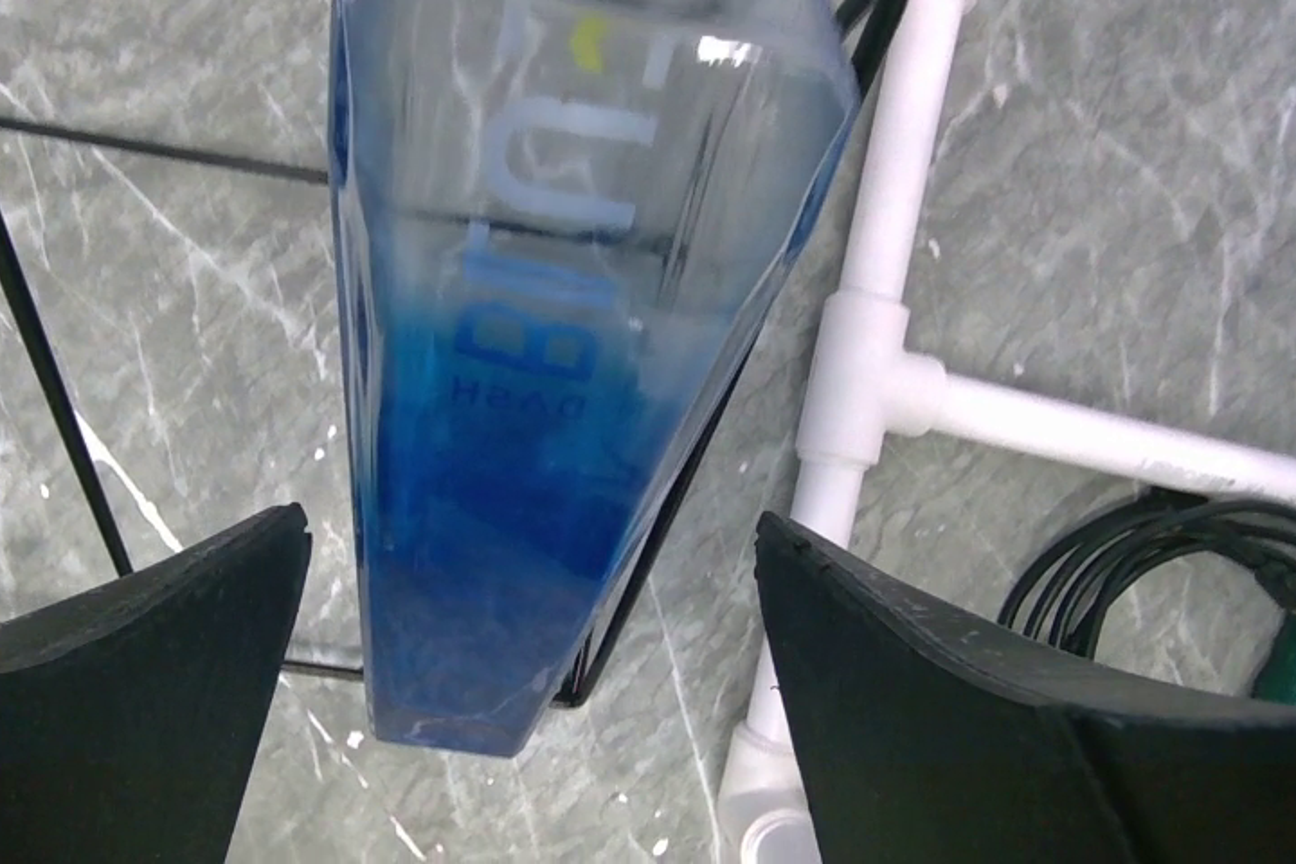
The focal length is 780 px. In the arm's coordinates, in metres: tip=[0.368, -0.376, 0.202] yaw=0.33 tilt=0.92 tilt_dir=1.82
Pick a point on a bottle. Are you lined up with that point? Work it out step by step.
Bottle: at (587, 144)
Where the gripper would land if lowered straight down: (527, 524)
Offset right in the image ≈ 0.003 m
Offset up in the image ≈ 0.051 m
Image right, in the arm's axes = (cos(yaw), sin(yaw)) = (cos(0.33), sin(0.33)) = (0.946, 0.324)
Image up, in the arm's axes = (-sin(yaw), cos(yaw)) = (-0.324, 0.946)
Move = offset right × image right + offset up × image up = 0.003 × (0.946, 0.324) + 0.051 × (-0.324, 0.946) = (-0.014, 0.049) m
Target = tip + move = (0.368, -0.376) + (-0.014, 0.049) = (0.354, -0.327) m
Length of the move = √((-0.014)² + 0.049²) = 0.051 m
Lined up (within 0.02 m)? 0.051 ≥ 0.02, so no
